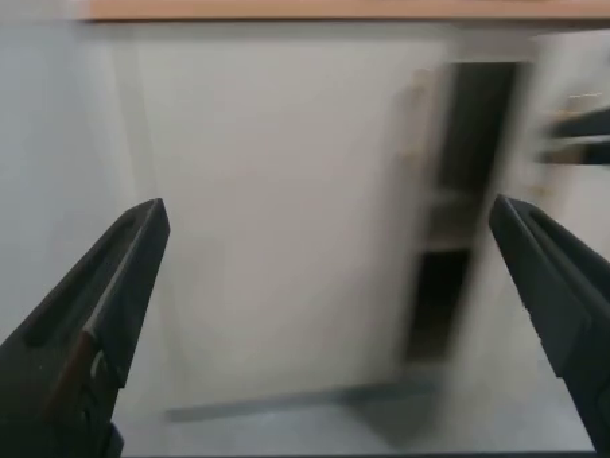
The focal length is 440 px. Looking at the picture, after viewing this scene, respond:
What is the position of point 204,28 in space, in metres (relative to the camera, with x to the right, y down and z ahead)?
(-0.109, -0.216, 0.471)

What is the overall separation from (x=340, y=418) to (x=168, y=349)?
1.273 ft

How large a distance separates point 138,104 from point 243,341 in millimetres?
402

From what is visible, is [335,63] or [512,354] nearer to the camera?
[335,63]

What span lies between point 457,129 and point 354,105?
15.6 cm

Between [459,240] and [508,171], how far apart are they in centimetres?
12.8

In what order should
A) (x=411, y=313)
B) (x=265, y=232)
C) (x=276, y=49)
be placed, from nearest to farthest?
(x=276, y=49) → (x=265, y=232) → (x=411, y=313)

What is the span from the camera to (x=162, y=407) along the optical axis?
740mm

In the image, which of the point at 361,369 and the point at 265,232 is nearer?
the point at 265,232

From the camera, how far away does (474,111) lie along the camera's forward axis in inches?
23.52

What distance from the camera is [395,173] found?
621mm

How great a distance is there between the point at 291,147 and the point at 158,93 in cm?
17.2

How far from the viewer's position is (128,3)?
0.44 metres

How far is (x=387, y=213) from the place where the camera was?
65.2cm

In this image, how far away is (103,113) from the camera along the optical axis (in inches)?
18.98

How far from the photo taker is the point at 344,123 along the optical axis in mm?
565

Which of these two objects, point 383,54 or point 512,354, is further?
point 512,354

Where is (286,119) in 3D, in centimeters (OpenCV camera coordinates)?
(-2.4, -13.6, 54.4)

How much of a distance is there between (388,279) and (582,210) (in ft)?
1.12

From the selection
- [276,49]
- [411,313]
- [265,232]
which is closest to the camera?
[276,49]

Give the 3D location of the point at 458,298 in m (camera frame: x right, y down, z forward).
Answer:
(0.270, 0.122, 0.775)

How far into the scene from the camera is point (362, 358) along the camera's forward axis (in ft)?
2.64

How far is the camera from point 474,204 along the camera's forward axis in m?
0.68
